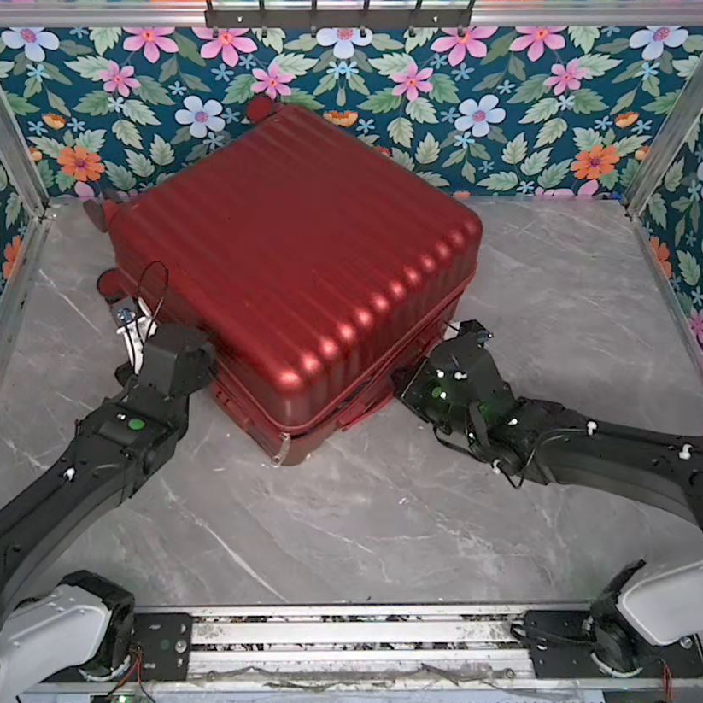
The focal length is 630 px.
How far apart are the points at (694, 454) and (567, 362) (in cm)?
51.3
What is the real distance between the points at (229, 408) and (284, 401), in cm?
12.3
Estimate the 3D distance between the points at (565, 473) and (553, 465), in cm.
1.3
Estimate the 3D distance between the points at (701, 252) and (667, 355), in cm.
20.3
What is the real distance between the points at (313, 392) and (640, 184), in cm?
83.8
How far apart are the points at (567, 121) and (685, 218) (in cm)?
27.2
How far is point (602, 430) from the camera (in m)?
0.587
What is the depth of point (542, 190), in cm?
125.0
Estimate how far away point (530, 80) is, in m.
1.061
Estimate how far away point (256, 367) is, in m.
0.743
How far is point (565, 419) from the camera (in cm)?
62.8
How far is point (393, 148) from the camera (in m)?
1.171
